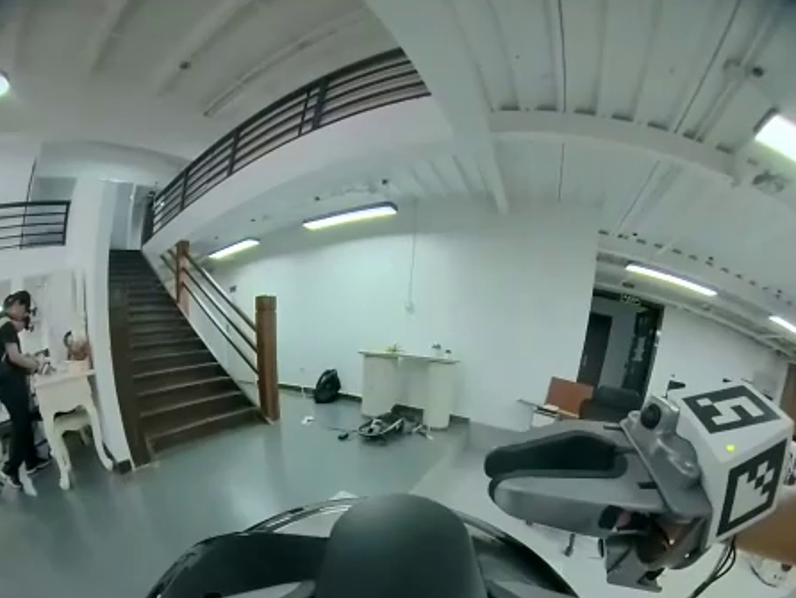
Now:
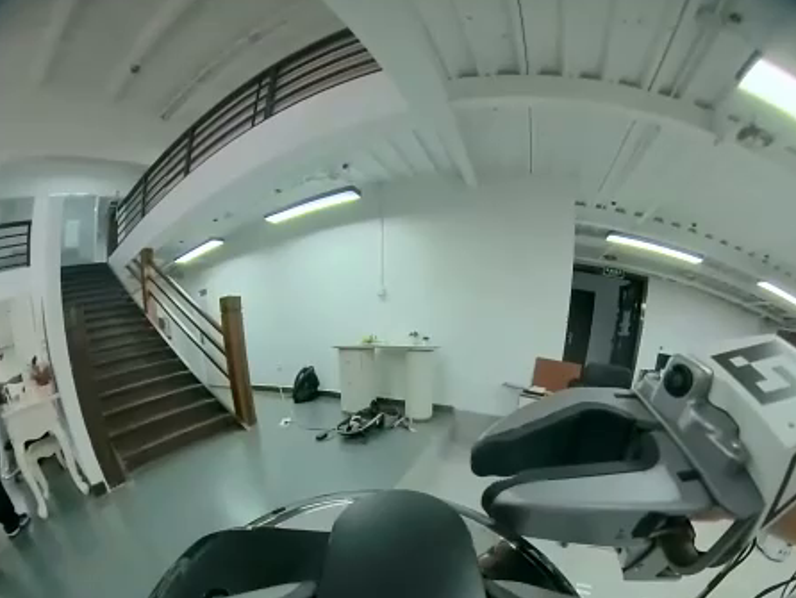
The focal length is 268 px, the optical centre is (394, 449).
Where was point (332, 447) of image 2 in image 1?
[352, 447]
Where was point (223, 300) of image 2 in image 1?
[260, 299]
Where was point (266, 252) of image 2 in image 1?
[300, 256]
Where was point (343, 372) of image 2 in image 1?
[366, 377]
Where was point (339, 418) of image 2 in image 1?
[360, 421]
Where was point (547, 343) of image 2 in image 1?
[562, 364]
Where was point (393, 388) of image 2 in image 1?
[413, 396]
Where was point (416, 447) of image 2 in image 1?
[432, 454]
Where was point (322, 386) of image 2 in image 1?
[343, 389]
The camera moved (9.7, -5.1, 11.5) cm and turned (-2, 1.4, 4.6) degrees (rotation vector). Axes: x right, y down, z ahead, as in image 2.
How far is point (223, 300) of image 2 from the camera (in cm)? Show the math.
In image 1: (260, 299)
Lens distortion: too large to triangulate
Depth by eye: about 203.9 cm
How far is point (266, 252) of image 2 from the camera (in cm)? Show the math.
In image 1: (300, 256)
Lens distortion: too large to triangulate
Depth by eye: about 309.0 cm
